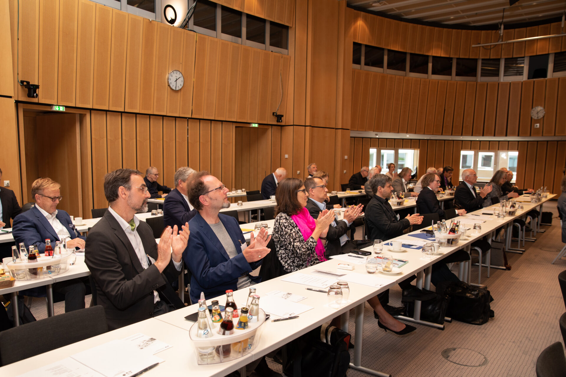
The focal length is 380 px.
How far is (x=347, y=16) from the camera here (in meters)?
12.8

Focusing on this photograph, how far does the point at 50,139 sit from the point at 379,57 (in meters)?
11.3

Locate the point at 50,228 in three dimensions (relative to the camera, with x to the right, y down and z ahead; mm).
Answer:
(-2251, 386, 3654)

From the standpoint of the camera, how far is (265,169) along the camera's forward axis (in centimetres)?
1190

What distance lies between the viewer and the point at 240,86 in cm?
1052

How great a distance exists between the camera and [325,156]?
1275 cm

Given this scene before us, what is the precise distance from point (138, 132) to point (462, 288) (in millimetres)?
7386

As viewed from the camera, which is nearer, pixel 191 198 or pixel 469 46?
pixel 191 198

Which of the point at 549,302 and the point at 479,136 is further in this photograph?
the point at 479,136

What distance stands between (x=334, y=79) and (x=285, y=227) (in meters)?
10.3

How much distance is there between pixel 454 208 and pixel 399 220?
3162 millimetres

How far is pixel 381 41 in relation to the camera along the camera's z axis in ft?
45.2

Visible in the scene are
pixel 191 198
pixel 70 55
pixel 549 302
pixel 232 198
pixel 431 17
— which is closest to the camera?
pixel 191 198

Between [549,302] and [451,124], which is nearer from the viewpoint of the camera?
[549,302]

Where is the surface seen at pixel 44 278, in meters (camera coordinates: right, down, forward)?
(-1.83, 0.69, 2.89)

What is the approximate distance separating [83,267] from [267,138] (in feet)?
29.4

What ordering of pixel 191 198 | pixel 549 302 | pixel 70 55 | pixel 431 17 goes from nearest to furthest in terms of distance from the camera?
1. pixel 191 198
2. pixel 549 302
3. pixel 70 55
4. pixel 431 17

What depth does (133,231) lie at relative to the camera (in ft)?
8.59

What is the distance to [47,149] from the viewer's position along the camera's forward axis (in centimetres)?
889

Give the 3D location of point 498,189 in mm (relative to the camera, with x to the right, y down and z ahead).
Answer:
(4760, 23, 8328)

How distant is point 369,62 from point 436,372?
41.9ft

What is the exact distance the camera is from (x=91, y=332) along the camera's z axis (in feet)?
6.30

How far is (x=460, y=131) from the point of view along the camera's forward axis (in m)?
16.1
